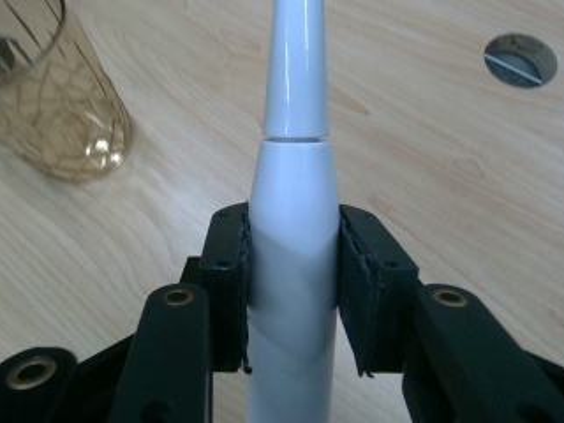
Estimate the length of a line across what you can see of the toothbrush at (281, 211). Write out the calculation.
Physical span ≈ 2.1 cm
Opposite edges: (249, 211), (337, 211)
Span in the image = 337 − 249 = 88 px
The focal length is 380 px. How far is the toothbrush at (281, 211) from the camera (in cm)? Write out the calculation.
Distance = focal length × physical span / span in the image = 380 × 2.1 / 88 = 9.1 cm
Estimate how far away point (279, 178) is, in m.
0.086
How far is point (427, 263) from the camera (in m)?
0.226
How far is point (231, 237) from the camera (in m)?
0.086
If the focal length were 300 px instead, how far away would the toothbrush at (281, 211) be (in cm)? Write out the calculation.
Distance = focal length × physical span / span in the image = 300 × 2.1 / 88 = 7.2 cm
